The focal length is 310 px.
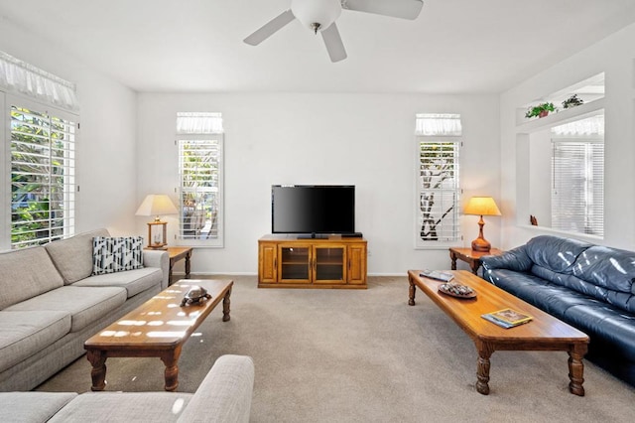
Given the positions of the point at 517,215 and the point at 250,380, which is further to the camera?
the point at 517,215

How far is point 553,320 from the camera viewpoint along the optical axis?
87.9 inches

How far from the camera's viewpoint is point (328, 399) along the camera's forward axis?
77.0 inches

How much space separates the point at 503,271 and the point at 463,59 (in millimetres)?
2464

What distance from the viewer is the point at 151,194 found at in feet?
16.0

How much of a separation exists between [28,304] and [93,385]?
1060 mm

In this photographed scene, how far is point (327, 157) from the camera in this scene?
16.0 ft

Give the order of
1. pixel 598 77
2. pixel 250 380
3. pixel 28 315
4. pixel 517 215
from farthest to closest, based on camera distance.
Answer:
1. pixel 517 215
2. pixel 598 77
3. pixel 28 315
4. pixel 250 380

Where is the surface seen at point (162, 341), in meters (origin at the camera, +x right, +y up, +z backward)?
(-0.93, -0.78, -1.87)

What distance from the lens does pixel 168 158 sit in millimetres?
4863

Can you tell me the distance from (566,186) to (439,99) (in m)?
2.42

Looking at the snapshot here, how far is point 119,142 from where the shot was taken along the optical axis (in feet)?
14.5

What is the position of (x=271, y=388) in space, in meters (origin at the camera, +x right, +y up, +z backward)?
(-0.31, -1.17, -2.06)

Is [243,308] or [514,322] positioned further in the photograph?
[243,308]

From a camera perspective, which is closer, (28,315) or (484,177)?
(28,315)

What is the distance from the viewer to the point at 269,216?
4.89 meters

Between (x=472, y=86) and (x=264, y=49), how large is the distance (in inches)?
119

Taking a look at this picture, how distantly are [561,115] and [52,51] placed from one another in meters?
5.79

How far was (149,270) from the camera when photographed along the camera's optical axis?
341cm

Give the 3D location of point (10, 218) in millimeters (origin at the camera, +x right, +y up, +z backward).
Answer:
(-2787, -68, -2828)

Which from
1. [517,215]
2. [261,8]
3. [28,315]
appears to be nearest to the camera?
[28,315]

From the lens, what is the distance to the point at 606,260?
278 cm

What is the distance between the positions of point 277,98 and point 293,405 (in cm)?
416
